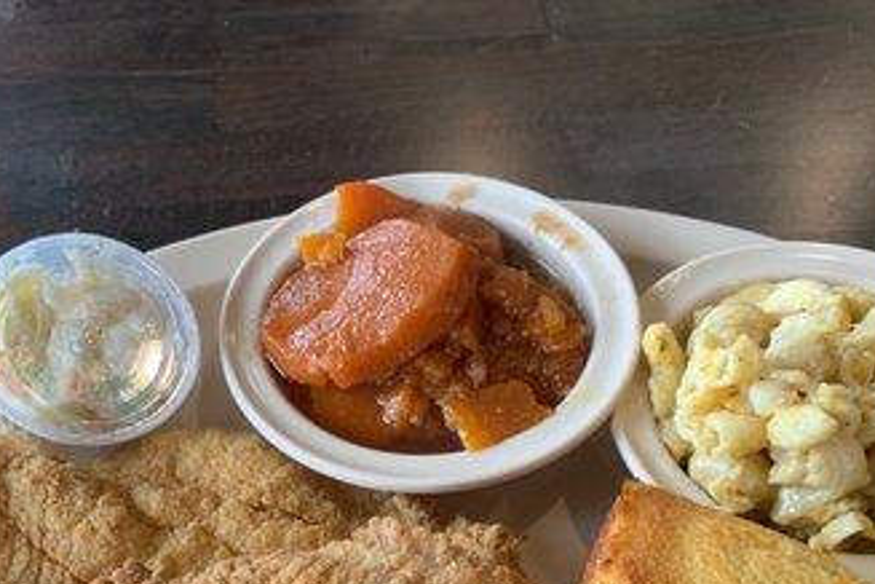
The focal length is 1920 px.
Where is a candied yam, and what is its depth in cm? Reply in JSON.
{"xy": [370, 306], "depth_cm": 48.1}
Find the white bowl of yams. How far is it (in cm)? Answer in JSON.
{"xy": [445, 464], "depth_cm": 47.5}
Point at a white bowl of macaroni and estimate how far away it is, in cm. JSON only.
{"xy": [838, 403], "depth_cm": 45.3}
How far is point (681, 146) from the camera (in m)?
0.588
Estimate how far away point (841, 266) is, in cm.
49.9
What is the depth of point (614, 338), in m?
0.488
